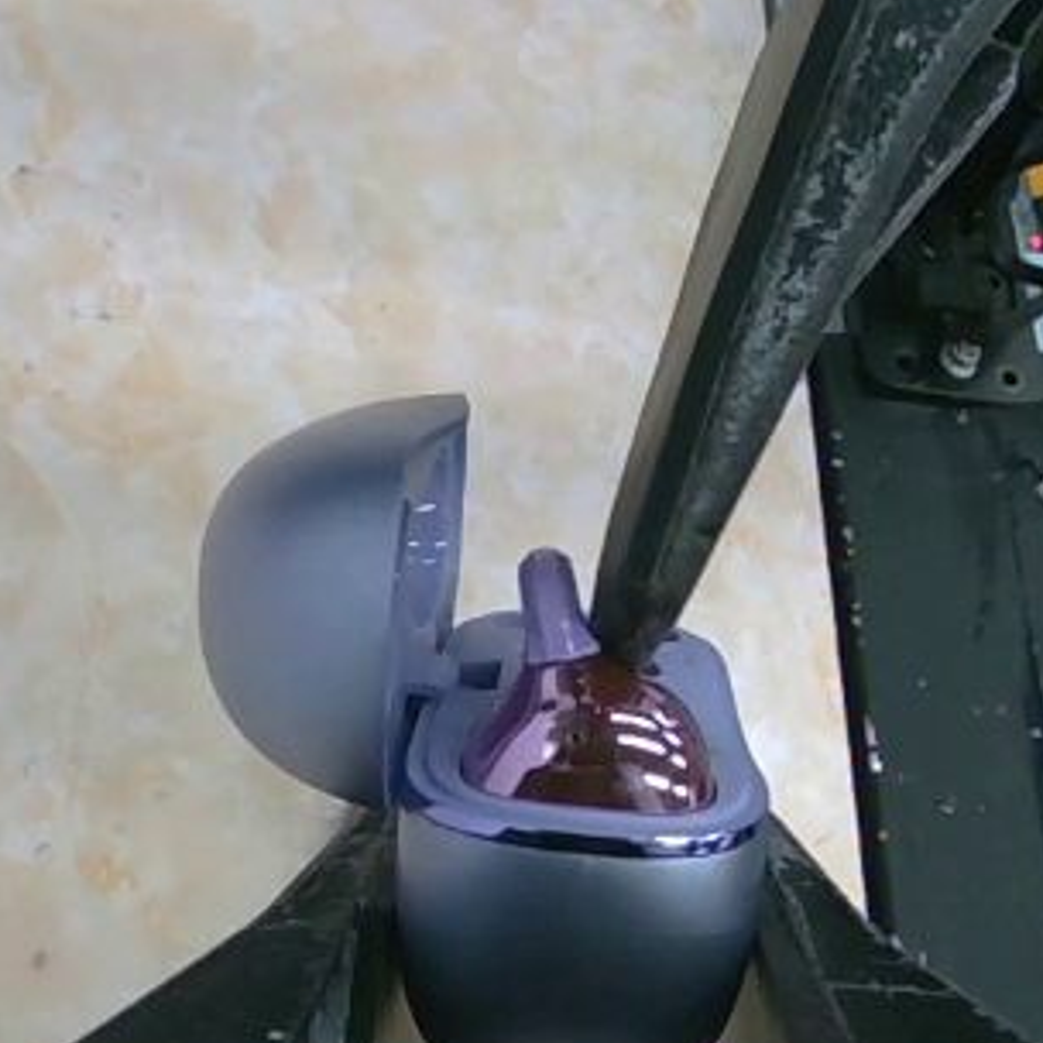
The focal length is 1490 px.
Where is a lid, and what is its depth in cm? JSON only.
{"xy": [337, 516], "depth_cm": 10.3}
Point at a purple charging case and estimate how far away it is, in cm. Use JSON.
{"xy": [571, 904], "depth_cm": 9.9}
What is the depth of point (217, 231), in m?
0.439
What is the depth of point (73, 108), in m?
0.439
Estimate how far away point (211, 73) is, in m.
0.460
